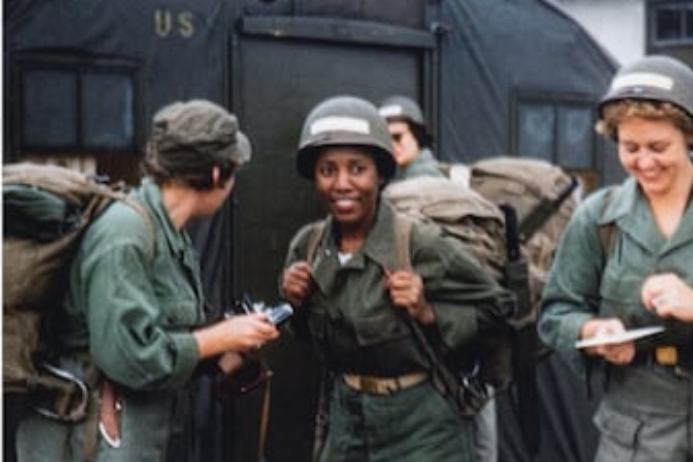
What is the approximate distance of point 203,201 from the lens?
437 centimetres

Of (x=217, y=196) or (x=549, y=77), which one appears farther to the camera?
(x=549, y=77)

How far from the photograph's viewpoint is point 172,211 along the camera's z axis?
433cm

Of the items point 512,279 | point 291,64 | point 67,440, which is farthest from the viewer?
point 291,64

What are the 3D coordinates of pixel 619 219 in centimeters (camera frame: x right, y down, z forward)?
(78, -3, 432)

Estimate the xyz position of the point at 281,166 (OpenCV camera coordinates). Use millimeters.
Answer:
(-306, -306, 7213)

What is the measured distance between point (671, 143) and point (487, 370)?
104 centimetres

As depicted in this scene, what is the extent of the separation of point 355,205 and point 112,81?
2338 mm

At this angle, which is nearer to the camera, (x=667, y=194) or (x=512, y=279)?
(x=667, y=194)

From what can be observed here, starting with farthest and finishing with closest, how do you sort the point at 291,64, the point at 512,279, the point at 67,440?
the point at 291,64
the point at 512,279
the point at 67,440

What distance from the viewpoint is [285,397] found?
7.21m

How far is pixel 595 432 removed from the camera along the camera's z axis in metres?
8.45

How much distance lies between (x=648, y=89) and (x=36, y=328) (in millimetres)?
1804

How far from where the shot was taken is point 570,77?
842cm

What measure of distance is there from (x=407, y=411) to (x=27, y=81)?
102 inches

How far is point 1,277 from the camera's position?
4.01m

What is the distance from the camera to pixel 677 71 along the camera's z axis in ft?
13.7

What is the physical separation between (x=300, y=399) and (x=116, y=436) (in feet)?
10.4

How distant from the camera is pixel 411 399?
4552 mm

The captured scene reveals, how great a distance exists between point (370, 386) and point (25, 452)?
40.9 inches

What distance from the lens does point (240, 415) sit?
7031mm

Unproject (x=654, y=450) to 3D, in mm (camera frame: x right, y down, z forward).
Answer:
(861, 613, 4177)
